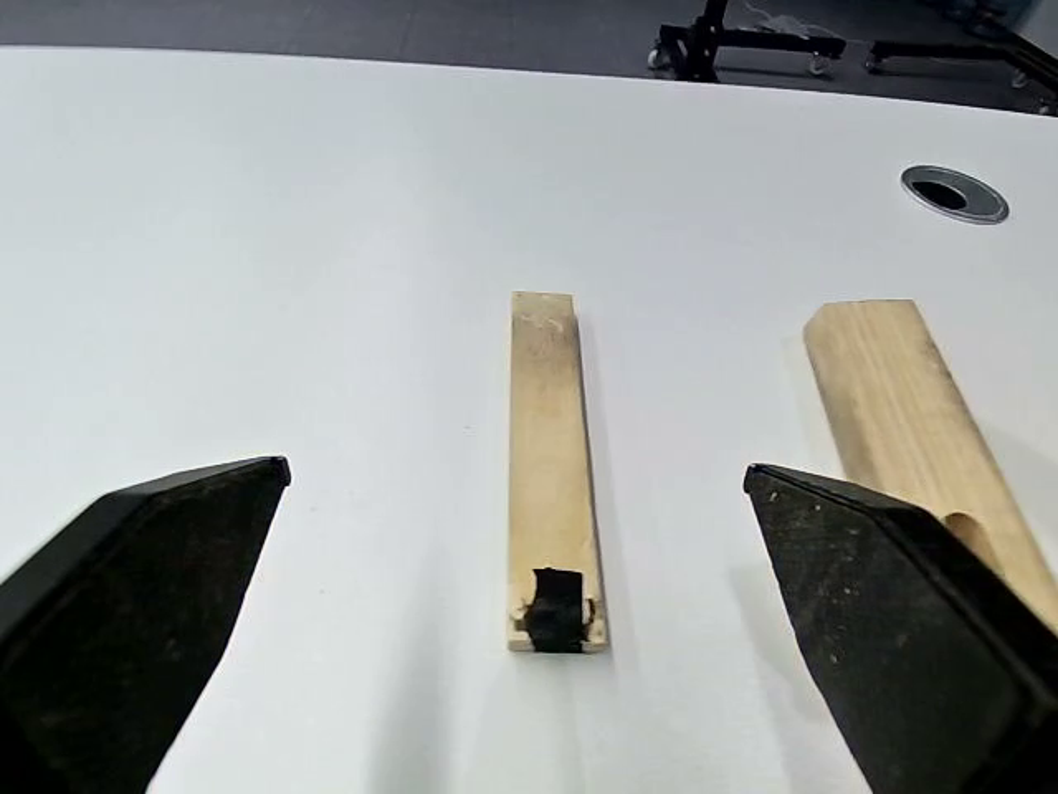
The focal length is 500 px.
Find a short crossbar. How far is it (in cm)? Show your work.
Pixel: (548, 416)
Edges: (509, 472), (590, 472)
Size in the image = 590 - 509 = 81 px
Actual size: about 2.5 cm
Distance = focal length * actual size / size in the image = 500 * 2.5 / 81 = 15.4 cm
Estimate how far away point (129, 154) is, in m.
0.27
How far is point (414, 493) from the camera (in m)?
0.16
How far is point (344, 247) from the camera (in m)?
0.23
